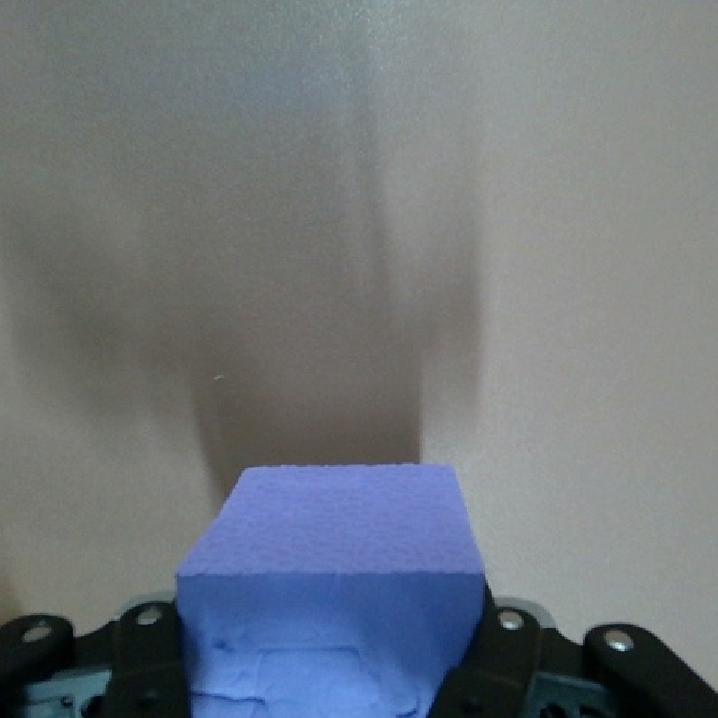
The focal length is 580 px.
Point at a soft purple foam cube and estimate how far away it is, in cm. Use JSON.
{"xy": [332, 584], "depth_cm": 11.5}
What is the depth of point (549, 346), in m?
0.190
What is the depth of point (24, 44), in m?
0.159
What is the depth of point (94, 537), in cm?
19.2
